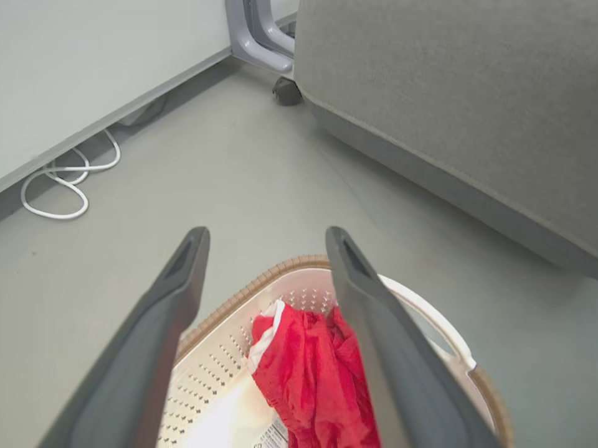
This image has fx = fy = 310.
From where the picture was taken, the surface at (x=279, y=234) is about 0.481 m away.
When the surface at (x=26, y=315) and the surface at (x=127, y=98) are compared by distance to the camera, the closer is the surface at (x=26, y=315).
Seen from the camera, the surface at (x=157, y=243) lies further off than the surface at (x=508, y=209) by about 0.095 m.
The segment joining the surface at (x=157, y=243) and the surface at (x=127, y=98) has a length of 0.286 m.
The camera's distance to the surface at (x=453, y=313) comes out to 0.420 m.
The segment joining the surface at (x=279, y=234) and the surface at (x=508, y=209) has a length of 0.302 m.
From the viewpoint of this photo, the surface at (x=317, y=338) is 0.290 m away.
